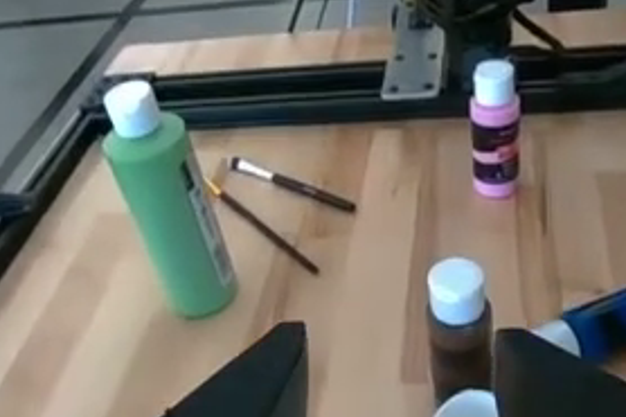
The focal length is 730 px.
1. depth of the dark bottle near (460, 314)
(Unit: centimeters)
35.2 cm
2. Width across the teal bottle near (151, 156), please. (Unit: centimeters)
4.6 cm
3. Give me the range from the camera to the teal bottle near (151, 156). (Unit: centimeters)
41.1 cm
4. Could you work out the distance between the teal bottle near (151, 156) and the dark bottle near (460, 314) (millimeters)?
192 mm
